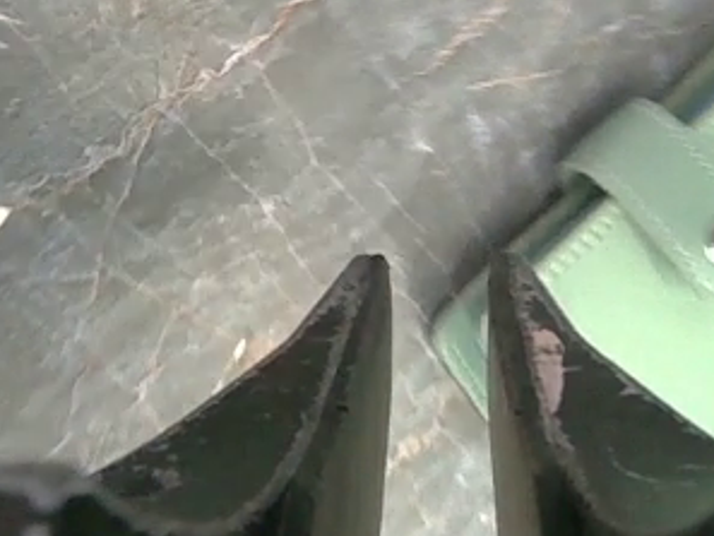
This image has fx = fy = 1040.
**Find which of point 287,34 and point 599,87 lies farther from the camera.**
point 599,87

**How far is point 518,445 from point 633,203?**
~11.9 cm

**How far away from the viewer does point 335,407 sit?**
~9.2 cm

**So how far is point 335,407 from point 92,292?**
~9.4 cm

**Let me check the distance from point 94,114 to point 287,34.**
~3.5 cm

**How do point 518,445 and point 94,114 compare, which is closer to the camera?**
point 518,445

